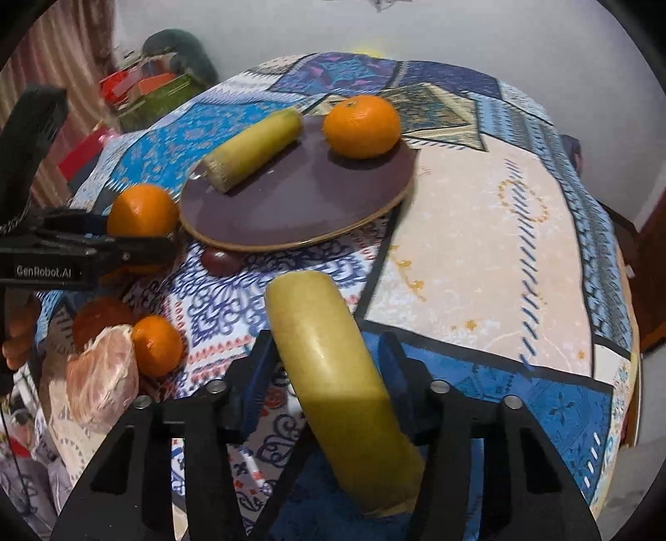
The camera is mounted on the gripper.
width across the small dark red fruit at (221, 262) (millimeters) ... 17
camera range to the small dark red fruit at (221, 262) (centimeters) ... 15.1
